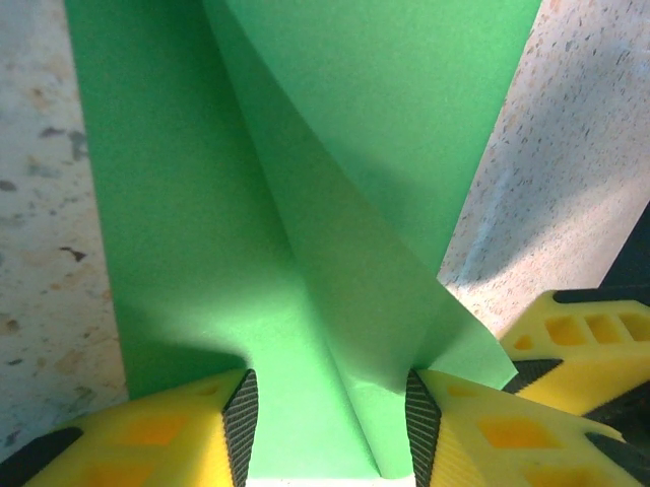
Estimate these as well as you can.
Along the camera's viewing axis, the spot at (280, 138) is 68 mm out.
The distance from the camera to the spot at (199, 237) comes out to 66 mm.
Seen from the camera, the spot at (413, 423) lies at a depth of 86 mm.
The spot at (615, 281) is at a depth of 583 mm.
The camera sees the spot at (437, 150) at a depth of 103 mm.
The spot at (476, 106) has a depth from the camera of 106 mm.
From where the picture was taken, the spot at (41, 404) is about 61 mm away.
